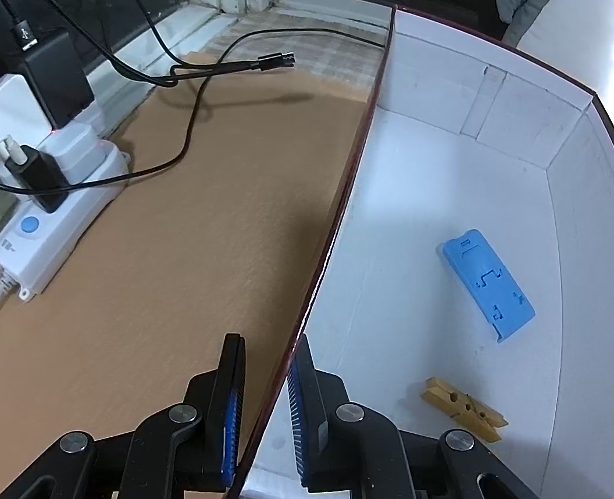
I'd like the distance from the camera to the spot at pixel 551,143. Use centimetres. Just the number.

26.8

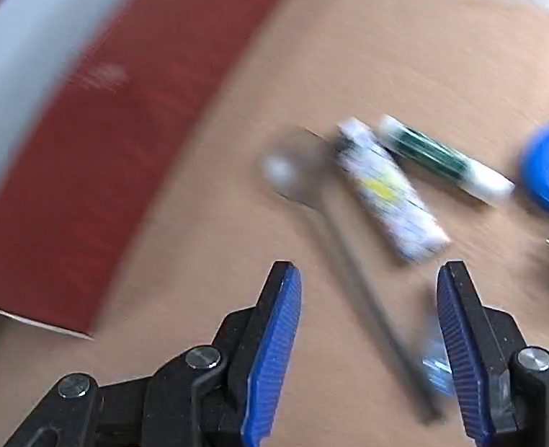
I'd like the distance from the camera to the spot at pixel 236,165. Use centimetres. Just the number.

26.2

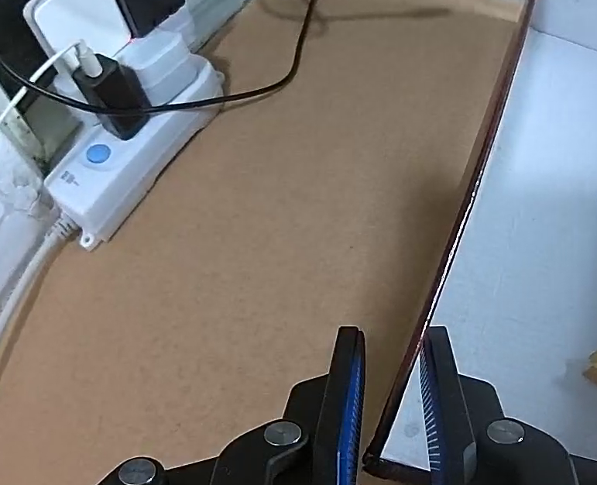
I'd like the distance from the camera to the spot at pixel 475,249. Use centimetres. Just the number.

22.0

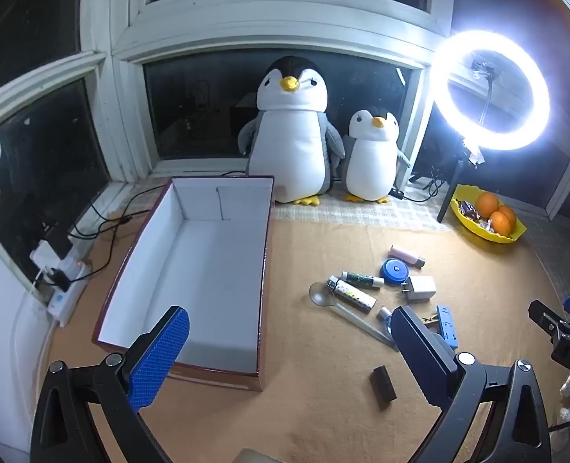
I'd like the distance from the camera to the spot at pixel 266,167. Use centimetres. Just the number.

46.5

